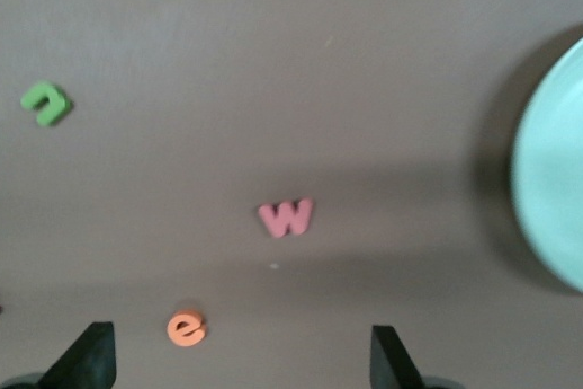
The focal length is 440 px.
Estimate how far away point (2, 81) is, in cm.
29.4
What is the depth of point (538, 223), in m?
0.296
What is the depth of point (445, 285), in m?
0.319
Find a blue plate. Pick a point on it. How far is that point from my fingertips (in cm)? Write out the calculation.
Where the fingertips would meet: pixel (246, 335), depth ≈ 16.4 cm
Blue plate: pixel (571, 177), depth ≈ 29.8 cm
Forward = object depth - fingertip depth = 29.8 - 16.4 = 13.4 cm
Right of the fingertips ≈ 21.5 cm
Down from the fingertips ≈ -5.9 cm
Distance = √(forward² + right² + down²) = √(13.4² + 21.5² + (-5.9)²) = 26.0 cm
